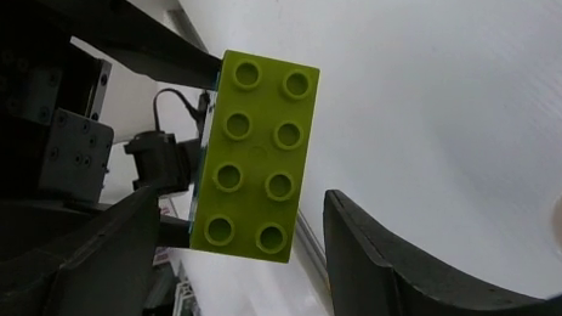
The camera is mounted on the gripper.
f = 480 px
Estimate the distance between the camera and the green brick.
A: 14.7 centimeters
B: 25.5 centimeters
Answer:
A
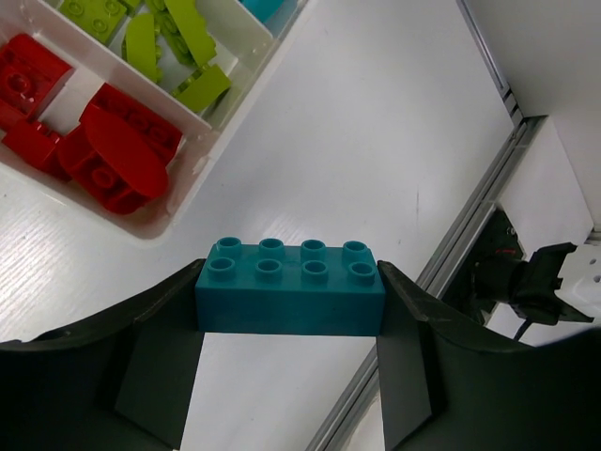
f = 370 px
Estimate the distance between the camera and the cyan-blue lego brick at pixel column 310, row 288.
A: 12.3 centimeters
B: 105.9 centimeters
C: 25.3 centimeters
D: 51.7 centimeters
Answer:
A
